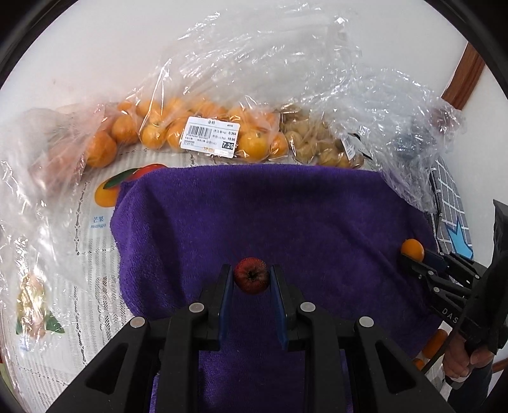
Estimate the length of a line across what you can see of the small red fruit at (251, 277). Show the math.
True size ≈ 2.3 cm
Edge pixels: (251, 257), (251, 294)
Apparent size = 294 − 257 = 37 px
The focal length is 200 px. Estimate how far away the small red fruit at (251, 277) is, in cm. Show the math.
Distance from the camera = focal length × true size ÷ apparent size = 200 × 2.3 ÷ 37 = 12.4 cm
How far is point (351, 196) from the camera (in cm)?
20.4
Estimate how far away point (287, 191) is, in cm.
17.6
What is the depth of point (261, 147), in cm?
19.0
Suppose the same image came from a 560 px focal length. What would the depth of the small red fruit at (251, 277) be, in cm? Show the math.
Distance from the camera = focal length × true size ÷ apparent size = 560 × 2.3 ÷ 37 = 34.8 cm
